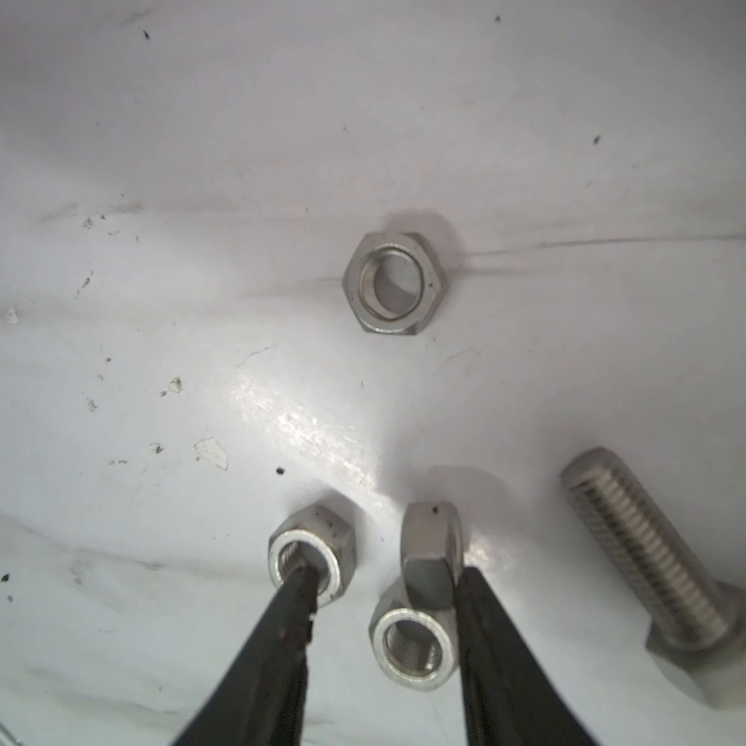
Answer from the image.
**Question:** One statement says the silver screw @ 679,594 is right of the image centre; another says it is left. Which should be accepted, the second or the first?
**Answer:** the first

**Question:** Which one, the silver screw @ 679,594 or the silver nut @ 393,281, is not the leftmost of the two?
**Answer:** the silver screw

